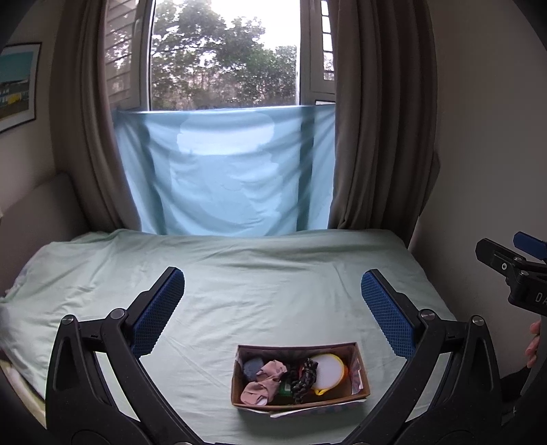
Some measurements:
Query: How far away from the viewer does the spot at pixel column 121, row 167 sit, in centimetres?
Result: ~93.2 centimetres
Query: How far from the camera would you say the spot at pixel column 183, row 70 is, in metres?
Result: ~0.844 metres
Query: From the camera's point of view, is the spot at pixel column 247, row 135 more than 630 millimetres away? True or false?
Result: True
